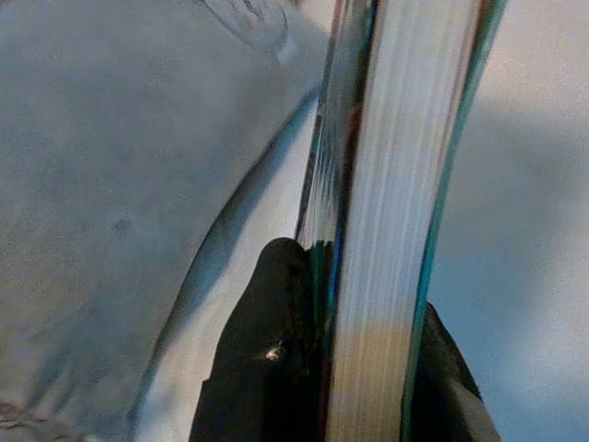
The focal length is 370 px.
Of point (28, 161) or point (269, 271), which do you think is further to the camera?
point (28, 161)

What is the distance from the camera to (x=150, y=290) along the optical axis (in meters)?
0.267

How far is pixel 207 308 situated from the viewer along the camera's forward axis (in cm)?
29.4

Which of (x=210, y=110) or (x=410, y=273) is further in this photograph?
(x=210, y=110)

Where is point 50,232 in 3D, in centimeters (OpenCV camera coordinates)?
(-14.8, 0.9, 22.3)

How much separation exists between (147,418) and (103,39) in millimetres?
269

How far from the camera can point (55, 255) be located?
0.738 ft

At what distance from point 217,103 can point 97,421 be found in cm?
24.6

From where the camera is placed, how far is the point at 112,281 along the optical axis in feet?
0.803

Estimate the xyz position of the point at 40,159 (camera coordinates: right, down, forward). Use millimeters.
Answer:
(-155, -35, 225)

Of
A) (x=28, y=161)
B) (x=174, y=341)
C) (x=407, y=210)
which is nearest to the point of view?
(x=407, y=210)

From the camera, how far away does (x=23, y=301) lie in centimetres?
21.8

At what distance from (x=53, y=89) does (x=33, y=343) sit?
0.512ft

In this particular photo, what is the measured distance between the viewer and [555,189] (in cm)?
20.7

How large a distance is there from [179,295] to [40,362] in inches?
4.14

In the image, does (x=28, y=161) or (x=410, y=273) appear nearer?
(x=410, y=273)

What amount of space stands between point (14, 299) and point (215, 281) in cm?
13.1

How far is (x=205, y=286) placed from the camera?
30.5cm

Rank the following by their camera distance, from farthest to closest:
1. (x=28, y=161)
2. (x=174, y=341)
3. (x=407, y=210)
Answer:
1. (x=174, y=341)
2. (x=28, y=161)
3. (x=407, y=210)

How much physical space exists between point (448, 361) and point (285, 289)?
0.031 m

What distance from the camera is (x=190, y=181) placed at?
0.271m

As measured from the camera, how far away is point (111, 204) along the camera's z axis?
240 millimetres

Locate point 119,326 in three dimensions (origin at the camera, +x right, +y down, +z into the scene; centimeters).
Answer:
(-12.2, 7.5, 25.7)
